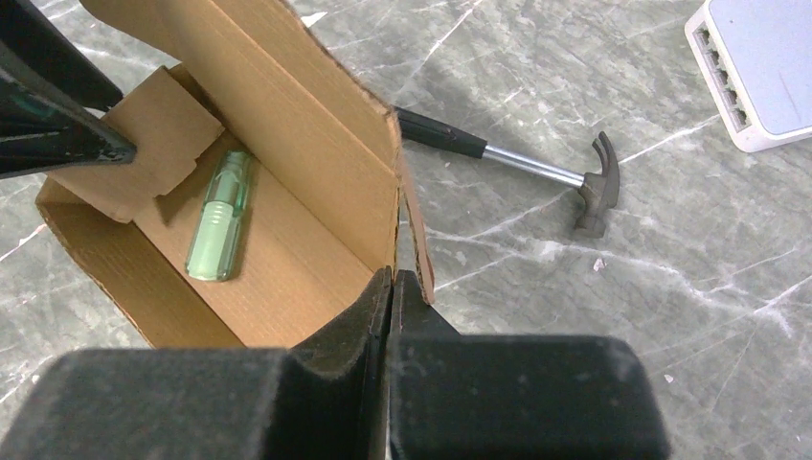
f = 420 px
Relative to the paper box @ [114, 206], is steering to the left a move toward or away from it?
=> Toward.
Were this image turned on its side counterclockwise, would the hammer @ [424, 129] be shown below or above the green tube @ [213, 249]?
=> Above.
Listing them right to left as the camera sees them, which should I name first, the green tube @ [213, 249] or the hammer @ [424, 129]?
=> The hammer.
